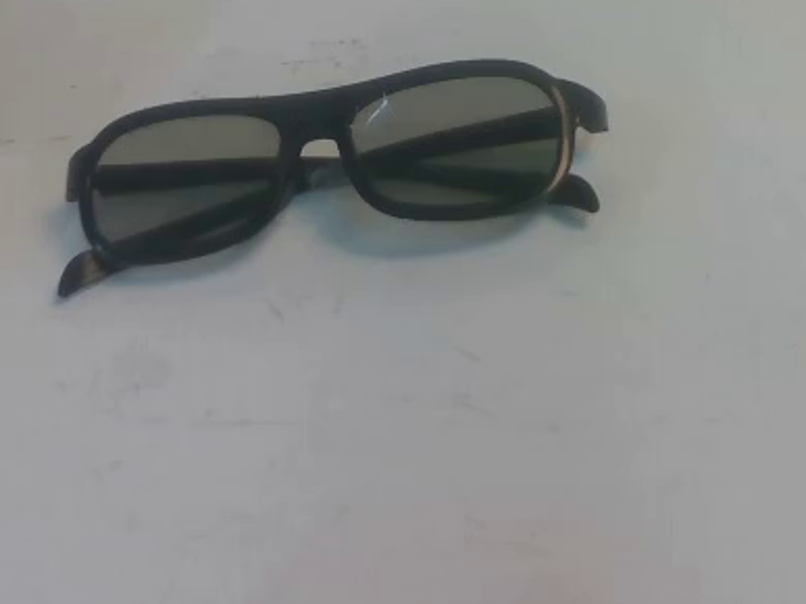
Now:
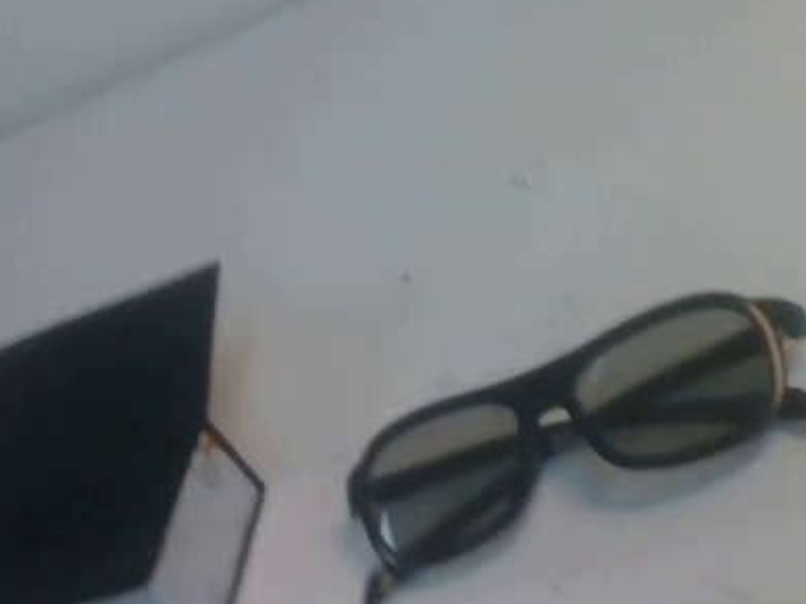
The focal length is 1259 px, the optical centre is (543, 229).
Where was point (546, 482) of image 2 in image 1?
[294, 211]
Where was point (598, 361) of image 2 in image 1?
[384, 101]
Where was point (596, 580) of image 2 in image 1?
[325, 315]
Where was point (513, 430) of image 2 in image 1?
[272, 152]
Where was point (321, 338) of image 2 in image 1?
[72, 19]
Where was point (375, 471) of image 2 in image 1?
[106, 159]
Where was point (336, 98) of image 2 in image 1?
out of view
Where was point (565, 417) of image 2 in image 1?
[333, 152]
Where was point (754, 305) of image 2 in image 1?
[557, 87]
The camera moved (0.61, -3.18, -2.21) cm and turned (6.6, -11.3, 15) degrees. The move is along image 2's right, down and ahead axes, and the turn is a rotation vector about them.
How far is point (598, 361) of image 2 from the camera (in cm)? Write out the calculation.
Same point in image 1: (384, 101)
Lens distortion: small
Without the rotation = (384, 101) rotated by (-6.6, 11.3, -15) degrees = (622, 258)
Parallax in y = 258 - 361 = -103 px
Pixels from centre = 258 - 229 = 29 px
Depth = (focal length × move down - pixels from centre × move ahead) / parallax = (1259 × (-3.18) - 29 × (-2.21)) / (-103) = (-4003.62 - (-64.09)) / (-103) = -3939.53 / (-103) = 38.2 cm
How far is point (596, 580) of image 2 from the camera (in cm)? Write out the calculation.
Same point in image 1: (325, 315)
Lens distortion: small
Without the rotation = (325, 315) rotated by (-6.6, 11.3, -15) degrees = (620, 481)
Parallax in y = 481 - 580 = -99 px
Pixels from centre = 481 - 229 = 252 px
Depth = (focal length × move down - pixels from centre × move ahead) / parallax = (1259 × (-3.18) - 252 × (-2.21)) / (-99) = (-4003.62 - (-556.92)) / (-99) = -3446.7 / (-99) = 34.8 cm
